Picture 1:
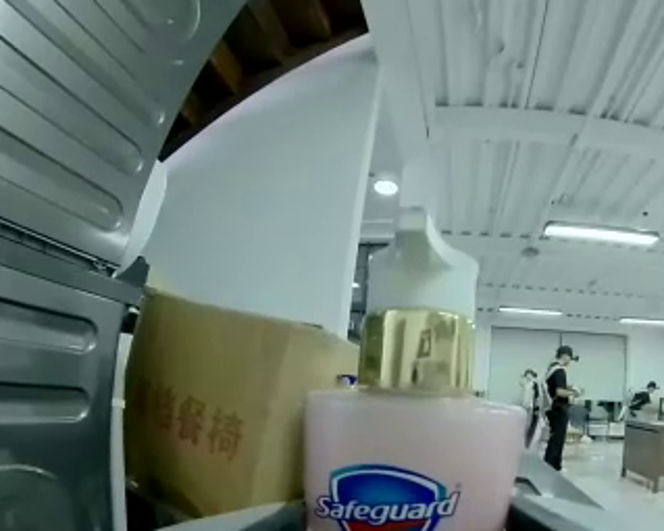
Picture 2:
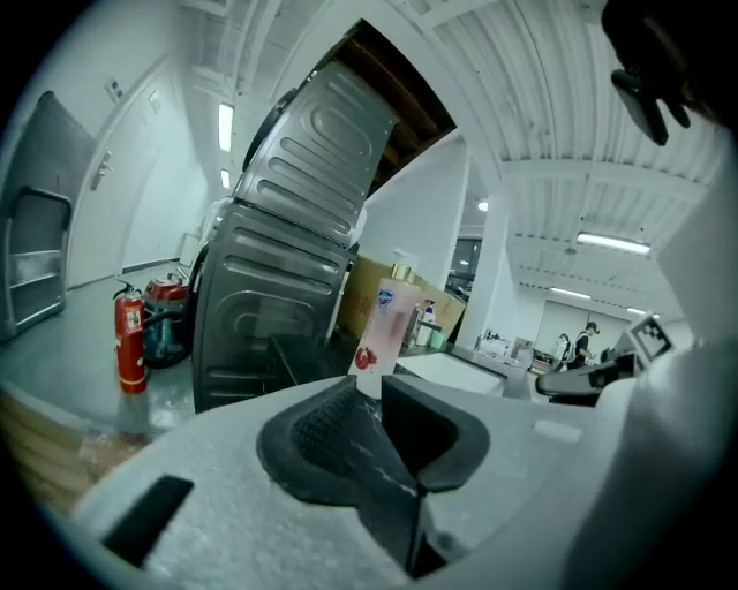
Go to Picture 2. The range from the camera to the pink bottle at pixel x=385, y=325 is 10.0 inches.
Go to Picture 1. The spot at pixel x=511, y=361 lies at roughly 182.0 inches from the camera.
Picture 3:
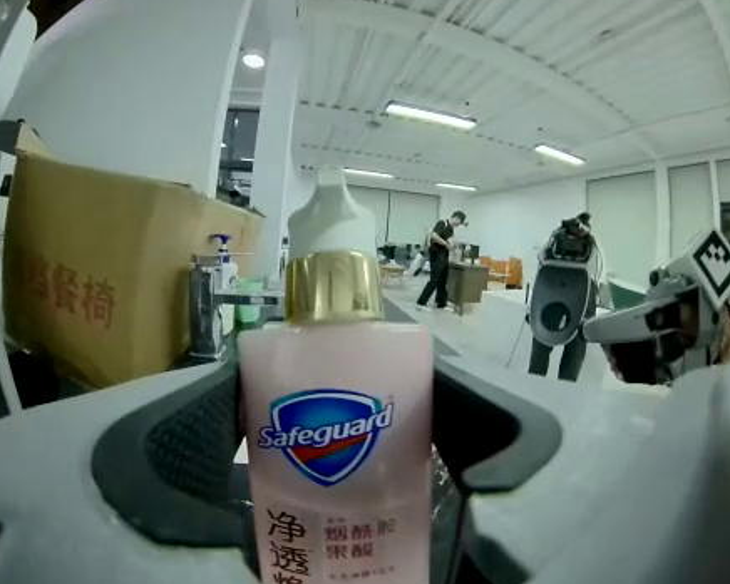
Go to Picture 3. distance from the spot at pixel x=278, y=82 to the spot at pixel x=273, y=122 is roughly 14.3 inches
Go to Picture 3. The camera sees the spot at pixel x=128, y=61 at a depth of 20.4 inches.
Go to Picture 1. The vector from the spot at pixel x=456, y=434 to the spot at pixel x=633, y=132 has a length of 106.1 inches.
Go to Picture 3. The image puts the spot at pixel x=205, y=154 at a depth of 30.1 inches.
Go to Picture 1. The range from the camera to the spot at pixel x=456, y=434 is 3.0 inches.
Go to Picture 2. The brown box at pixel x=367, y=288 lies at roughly 35.9 inches from the camera.
